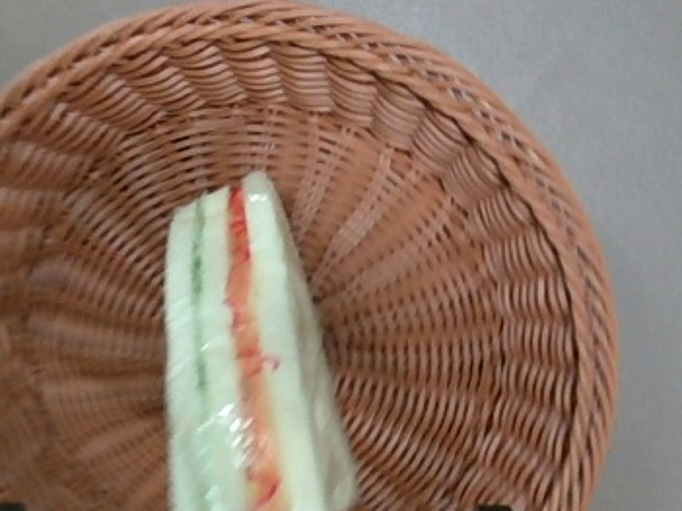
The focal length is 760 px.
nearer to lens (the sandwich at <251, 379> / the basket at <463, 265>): the sandwich
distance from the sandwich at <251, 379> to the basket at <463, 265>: 11.8 cm
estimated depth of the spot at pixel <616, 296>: 34.7 cm
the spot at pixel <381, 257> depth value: 33.0 cm
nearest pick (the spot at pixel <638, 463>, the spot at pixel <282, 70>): the spot at pixel <282, 70>
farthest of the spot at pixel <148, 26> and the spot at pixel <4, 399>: the spot at pixel <4, 399>
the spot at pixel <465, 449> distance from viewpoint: 34.2 cm
